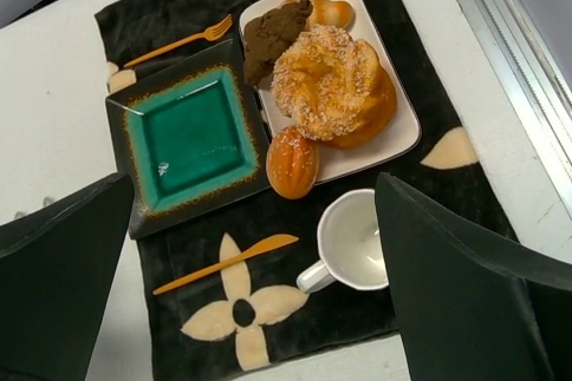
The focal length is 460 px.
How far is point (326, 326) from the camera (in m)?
0.474
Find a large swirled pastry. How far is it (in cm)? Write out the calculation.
Position in the image: (331, 84)
Edge pixels: (292, 45), (379, 131)
Size in the image = √((379 - 292)² + (131 - 45)²) = 122 px
Actual size ≈ 12.9 cm
Depth = focal length · actual size / size in the image = 460 · 12.9 / 122 = 48.6 cm
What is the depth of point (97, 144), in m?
0.655
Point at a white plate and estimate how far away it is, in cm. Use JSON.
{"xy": [402, 135], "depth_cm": 49.7}
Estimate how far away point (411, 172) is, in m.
0.493
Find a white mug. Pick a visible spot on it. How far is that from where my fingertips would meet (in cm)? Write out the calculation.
Where the fingertips would meet: at (252, 184), depth ≈ 14.9 cm
White mug: at (351, 261), depth ≈ 41.3 cm
Forward = object depth - fingertip depth = 41.3 - 14.9 = 26.4 cm
Right of the fingertips ≈ 7.7 cm
Down from the fingertips ≈ 9.8 cm
Total distance = √(forward² + right² + down²) = √(26.4² + 7.7² + 9.8²) = 29.2 cm
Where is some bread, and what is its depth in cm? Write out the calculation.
Position in the image: (293, 155)
Edge pixels: (292, 126), (292, 198)
Size in the image = 198 - 126 = 72 px
Actual size ≈ 7.5 cm
Depth = focal length · actual size / size in the image = 460 · 7.5 / 72 = 47.9 cm
